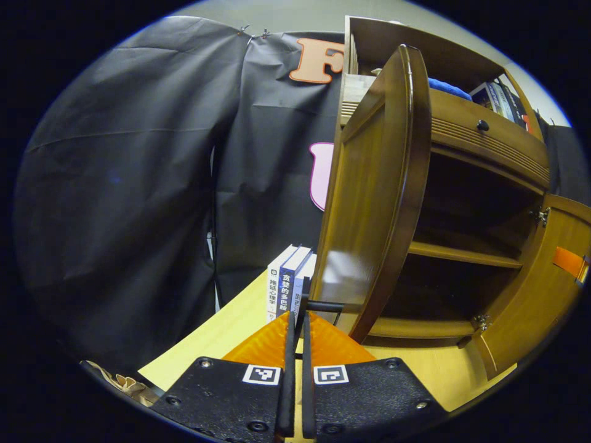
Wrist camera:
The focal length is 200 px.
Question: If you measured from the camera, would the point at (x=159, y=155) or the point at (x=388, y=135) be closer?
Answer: Should be the point at (x=388, y=135).

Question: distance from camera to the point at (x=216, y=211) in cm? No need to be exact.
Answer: The depth is 62 centimeters.

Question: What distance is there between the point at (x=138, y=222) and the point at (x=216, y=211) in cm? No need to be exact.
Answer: That's roughly 27 centimeters.

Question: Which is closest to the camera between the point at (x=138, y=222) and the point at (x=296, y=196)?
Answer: The point at (x=138, y=222) is closer.

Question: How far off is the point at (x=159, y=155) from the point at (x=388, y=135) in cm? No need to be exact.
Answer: Just about 51 centimeters.

